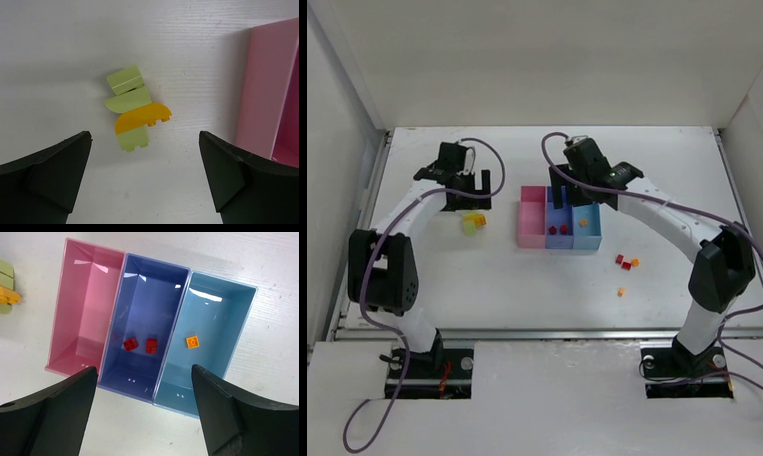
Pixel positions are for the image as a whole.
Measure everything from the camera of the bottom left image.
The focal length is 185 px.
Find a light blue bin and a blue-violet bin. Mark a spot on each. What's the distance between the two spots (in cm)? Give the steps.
Light blue bin: at (219, 311), depth ≈ 26.9 cm
Blue-violet bin: at (149, 293), depth ≈ 27.6 cm
Offset in the image plane ≈ 10.6 cm
Depth offset = 27.6 - 26.9 = 0.7 cm
Straight-line distance = √(offset in the image plane² + depth offset²) = √(10.6² + 0.7²) = 10.6 cm
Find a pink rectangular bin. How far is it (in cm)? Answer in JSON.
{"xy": [82, 311], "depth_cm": 29.1}
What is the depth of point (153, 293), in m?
0.275
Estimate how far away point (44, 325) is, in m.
0.310
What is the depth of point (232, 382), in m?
0.289
